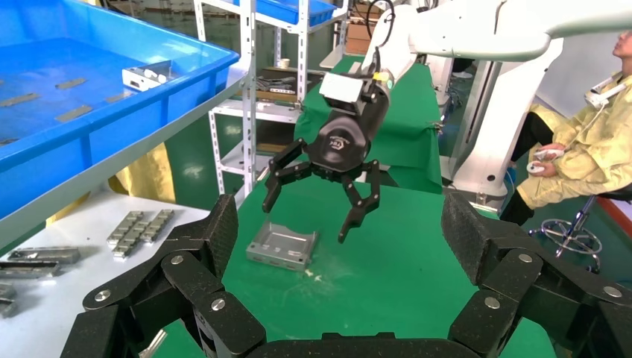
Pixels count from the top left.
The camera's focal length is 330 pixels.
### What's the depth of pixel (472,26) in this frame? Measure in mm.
Roughly 436 millimetres

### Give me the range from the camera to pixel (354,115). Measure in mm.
Roughly 402 millimetres

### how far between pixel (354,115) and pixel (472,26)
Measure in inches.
Roughly 8.4 inches

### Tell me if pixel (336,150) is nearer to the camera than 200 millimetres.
Nope

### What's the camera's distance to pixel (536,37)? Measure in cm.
Roughly 41.0 centimetres

